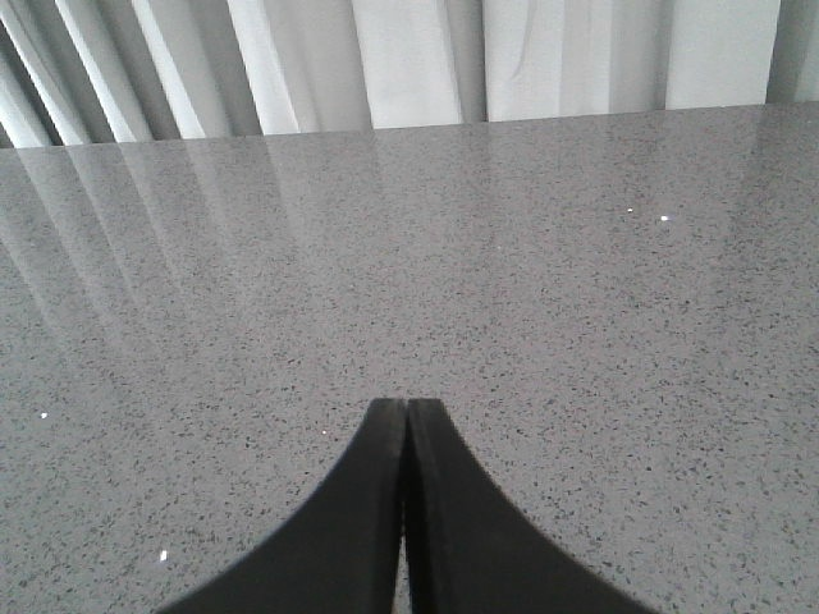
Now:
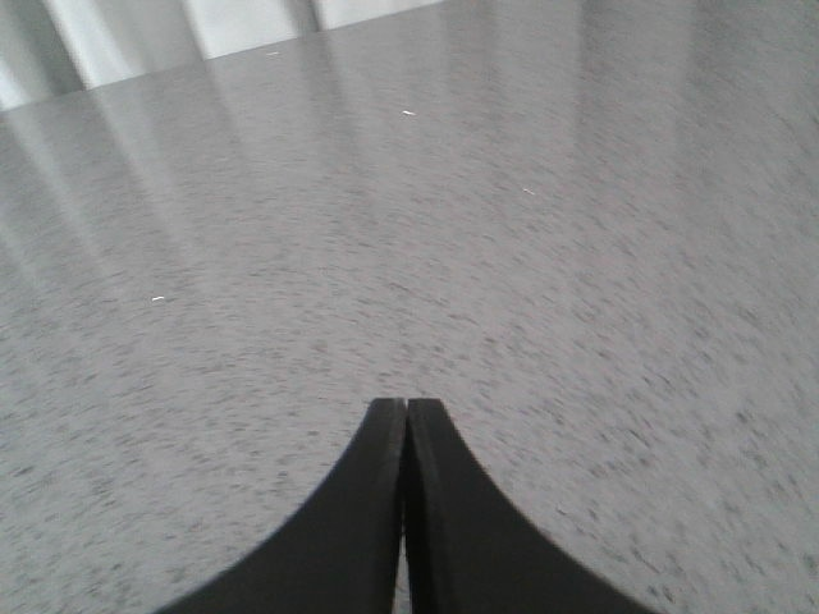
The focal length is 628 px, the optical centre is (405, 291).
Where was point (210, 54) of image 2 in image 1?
[377, 125]
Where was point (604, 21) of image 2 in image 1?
[786, 193]
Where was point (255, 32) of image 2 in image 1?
[422, 113]
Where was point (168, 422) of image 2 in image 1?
hidden
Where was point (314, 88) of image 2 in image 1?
[476, 201]
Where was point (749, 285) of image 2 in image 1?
out of view
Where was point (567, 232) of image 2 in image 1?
[731, 485]
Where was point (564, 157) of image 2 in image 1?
[733, 379]
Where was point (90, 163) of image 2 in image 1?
[262, 238]
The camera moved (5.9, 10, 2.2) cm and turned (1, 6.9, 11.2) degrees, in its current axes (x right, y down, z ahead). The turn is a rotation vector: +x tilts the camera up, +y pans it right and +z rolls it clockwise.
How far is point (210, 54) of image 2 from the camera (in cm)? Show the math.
Same point in image 1: (377, 125)
Lens distortion: small
With the camera's turn undone = (377, 125) rotated by (-1, -6.9, -11.2) degrees = (270, 150)
Parallax in y = 150 - 54 = 96 px
Pixels from centre = 150 - 291 = -141 px
Depth = (focal length · move down - pixels from centre · move ahead) / parallax = (628 · 10 - (-141) · 2.2) / 96 = (6280 - (-310.2)) / 96 = 6590.2 / 96 = 68.6 cm
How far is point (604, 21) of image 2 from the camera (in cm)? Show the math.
Same point in image 1: (786, 193)
Lens distortion: small
With the camera's turn undone = (786, 193) rotated by (-1, -6.9, -11.2) degrees = (666, 149)
Parallax in y = 149 - 21 = 128 px
Pixels from centre = 149 - 291 = -142 px
Depth = (focal length · move down - pixels from centre · move ahead) / parallax = (628 · 10 - (-142) · 2.2) / 128 = (6280 - (-312.4)) / 128 = 6592.4 / 128 = 51.5 cm
